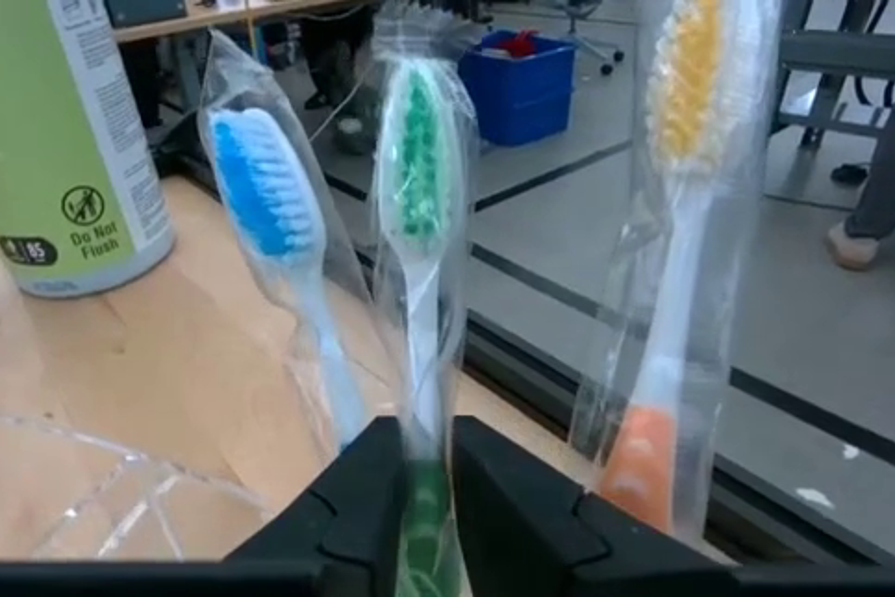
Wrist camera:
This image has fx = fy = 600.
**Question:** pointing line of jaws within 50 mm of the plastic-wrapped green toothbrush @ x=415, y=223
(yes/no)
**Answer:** yes

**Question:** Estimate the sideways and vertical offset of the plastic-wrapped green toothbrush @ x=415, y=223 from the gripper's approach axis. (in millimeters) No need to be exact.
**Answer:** left by 2, up by 38

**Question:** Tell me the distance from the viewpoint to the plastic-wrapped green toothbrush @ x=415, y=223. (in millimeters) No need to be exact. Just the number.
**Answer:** 102

